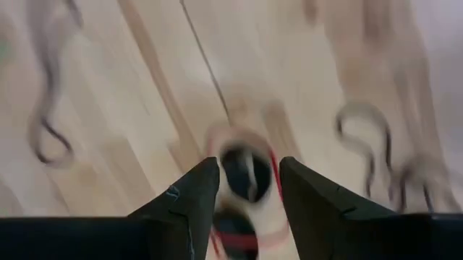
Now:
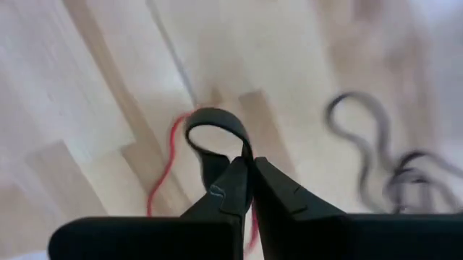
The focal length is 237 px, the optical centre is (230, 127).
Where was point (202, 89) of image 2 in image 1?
[233, 100]
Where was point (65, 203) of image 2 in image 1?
[124, 183]
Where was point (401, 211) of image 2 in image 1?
[403, 210]
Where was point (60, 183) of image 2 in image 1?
[121, 168]
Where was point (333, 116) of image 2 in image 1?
[343, 126]
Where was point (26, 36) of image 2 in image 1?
[103, 58]
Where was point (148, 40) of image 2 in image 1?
[192, 61]
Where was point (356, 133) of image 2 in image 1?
[362, 140]
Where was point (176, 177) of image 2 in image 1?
hidden
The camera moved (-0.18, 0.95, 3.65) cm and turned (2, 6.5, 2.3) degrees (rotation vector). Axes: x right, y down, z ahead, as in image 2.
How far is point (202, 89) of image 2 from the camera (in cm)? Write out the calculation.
Same point in image 1: (233, 100)
Lens distortion: small
Without the rotation = (233, 100) rotated by (-2, -6.5, -2.3) degrees = (205, 109)
Disparity in y = 109 - 89 = 20 px
Pixels from centre = 109 - 127 = -18 px
Depth = (focal length * move down - pixels from centre * move ahead) / disparity = (237 * 0.95 - (-18) * 3.65) / 20 = (225.15 - (-65.7)) / 20 = 290.85 / 20 = 14.5 cm
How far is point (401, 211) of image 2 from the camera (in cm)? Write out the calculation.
Same point in image 1: (403, 210)
Lens distortion: small
Without the rotation = (403, 210) rotated by (-2, -6.5, -2.3) degrees = (370, 207)
Disparity in x = 370 - 401 = -31 px
Pixels from centre = 370 - 230 = 140 px
Depth = (focal length * move right - pixels from centre * move ahead) / disparity = (237 * (-0.18) - 140 * 3.65) / (-31) = (-42.66 - 511) / (-31) = -553.66 / (-31) = 17.9 cm
